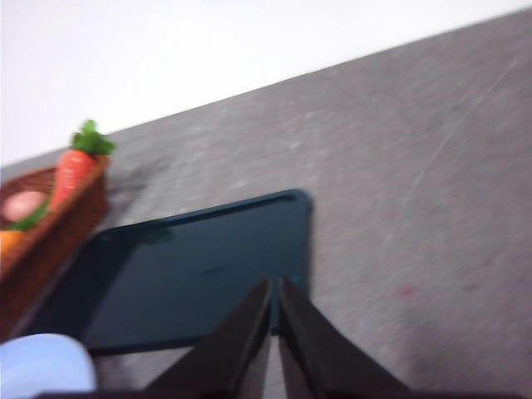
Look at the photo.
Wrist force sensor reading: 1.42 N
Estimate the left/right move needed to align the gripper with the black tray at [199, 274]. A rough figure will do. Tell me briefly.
For the black tray at [199, 274]: 0.06 m to the left.
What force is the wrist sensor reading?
The wrist force sensor reads 1.42 N.
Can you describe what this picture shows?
A dark gripper is over a grey speckled surface with a flat dark tray, a brown container of colourful food-like items on the left, and part of a pale rounded object in the lower left corner.
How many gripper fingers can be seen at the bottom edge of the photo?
Two
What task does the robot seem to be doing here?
Possibly moving items on a table
